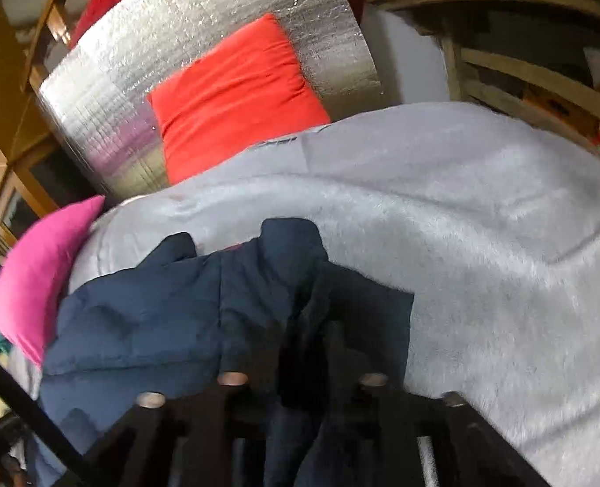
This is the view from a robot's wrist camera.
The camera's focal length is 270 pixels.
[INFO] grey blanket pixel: (493,233)
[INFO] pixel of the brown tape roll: can't see any brown tape roll
